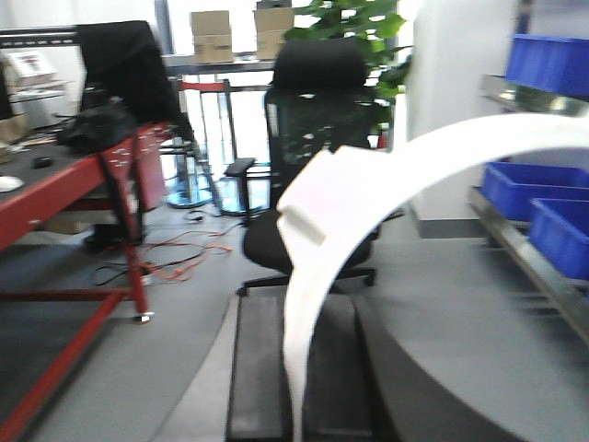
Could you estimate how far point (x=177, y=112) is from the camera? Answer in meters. ~2.13 m.
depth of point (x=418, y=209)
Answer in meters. ~2.46 m.
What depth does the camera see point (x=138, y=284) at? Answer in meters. ~1.86 m.
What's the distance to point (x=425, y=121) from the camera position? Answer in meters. ~2.23 m.
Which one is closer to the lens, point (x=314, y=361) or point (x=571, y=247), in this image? Point (x=314, y=361).
